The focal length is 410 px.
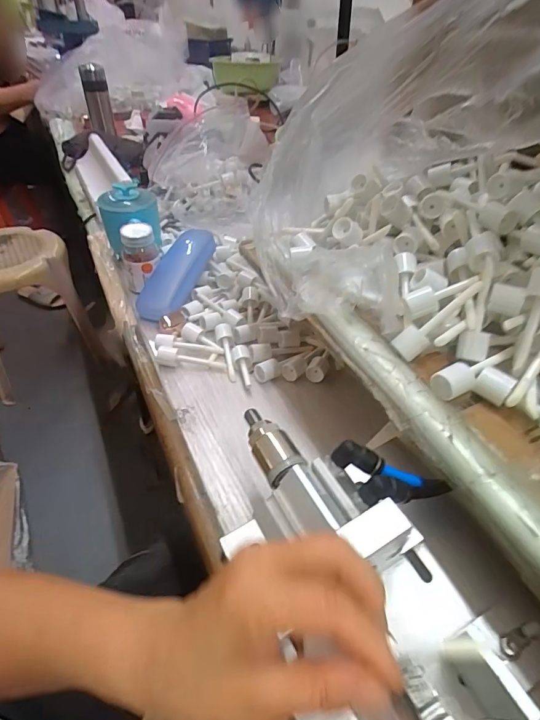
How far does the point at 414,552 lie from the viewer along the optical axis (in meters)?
0.272

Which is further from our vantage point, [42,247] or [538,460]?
[42,247]

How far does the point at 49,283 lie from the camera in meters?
1.312

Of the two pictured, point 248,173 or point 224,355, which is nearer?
point 224,355

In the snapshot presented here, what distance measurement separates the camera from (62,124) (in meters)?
1.419

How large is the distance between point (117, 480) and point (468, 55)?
3.913ft

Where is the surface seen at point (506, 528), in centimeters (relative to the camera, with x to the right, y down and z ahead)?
(12.3, 8.8, 21.1)

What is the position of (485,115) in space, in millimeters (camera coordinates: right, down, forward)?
(141, -159, 264)

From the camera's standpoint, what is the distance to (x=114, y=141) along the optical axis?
110.7 centimetres

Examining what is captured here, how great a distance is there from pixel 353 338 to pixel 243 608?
0.682 ft

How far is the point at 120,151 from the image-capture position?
1075mm

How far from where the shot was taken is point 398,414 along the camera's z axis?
0.885 feet

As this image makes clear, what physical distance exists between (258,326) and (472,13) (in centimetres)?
32.3

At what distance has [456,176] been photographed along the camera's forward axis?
1.313 ft

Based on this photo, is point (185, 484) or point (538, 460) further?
point (185, 484)

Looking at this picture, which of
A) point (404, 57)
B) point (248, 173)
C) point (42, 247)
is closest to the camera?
point (404, 57)

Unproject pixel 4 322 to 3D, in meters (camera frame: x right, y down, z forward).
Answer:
(-1.207, -0.169, 1.843)

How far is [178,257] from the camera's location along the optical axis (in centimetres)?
55.1

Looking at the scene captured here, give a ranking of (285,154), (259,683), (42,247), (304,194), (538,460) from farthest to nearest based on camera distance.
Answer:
(42,247) > (304,194) > (285,154) > (538,460) > (259,683)

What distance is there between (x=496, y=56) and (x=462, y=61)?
2.3 centimetres

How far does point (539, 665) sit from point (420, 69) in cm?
39.3

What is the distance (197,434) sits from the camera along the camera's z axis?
38.9cm

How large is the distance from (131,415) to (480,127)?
1.171 meters
